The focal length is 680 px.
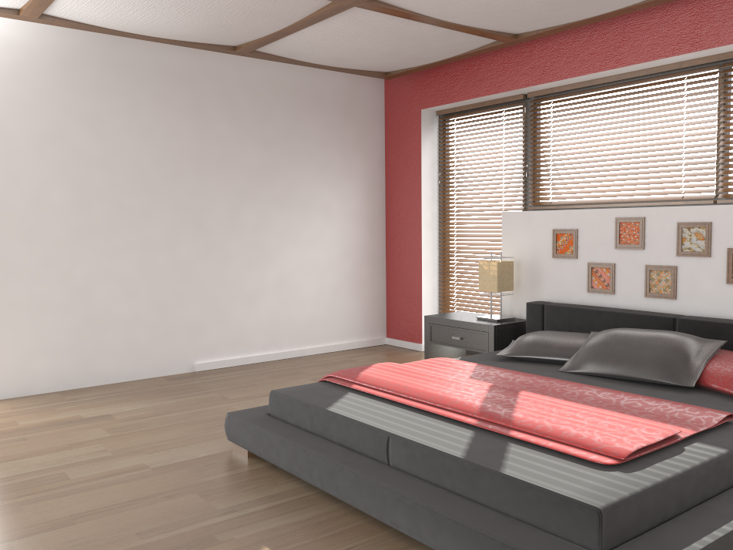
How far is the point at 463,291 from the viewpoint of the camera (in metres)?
5.85

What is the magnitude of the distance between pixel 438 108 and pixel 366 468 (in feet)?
13.0

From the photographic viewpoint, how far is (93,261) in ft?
15.6

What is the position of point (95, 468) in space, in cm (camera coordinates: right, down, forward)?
(-125, 89, 314)

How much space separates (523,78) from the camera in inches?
197

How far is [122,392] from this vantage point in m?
4.62

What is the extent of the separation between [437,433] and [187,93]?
3.58 metres

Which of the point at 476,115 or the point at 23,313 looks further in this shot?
the point at 476,115

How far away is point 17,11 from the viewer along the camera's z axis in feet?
13.3

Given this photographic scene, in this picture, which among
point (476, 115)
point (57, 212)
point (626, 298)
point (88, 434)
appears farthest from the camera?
point (476, 115)

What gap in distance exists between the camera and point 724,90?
13.2 ft

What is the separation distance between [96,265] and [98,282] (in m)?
0.12

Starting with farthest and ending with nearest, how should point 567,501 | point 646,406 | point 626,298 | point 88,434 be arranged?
point 626,298
point 88,434
point 646,406
point 567,501

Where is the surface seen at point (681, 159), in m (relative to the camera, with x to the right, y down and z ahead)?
(1.97, -0.72, 4.25)

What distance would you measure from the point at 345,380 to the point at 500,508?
137 centimetres

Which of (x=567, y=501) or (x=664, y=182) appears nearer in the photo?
(x=567, y=501)

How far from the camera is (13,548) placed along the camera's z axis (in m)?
2.36

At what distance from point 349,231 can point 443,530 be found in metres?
4.14

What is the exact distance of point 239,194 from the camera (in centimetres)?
542

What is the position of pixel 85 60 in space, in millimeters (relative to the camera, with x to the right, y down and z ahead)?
(-1914, -1459, 4670)

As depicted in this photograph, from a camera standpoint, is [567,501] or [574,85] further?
[574,85]

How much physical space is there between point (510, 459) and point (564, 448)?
200mm

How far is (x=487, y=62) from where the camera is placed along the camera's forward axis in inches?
207
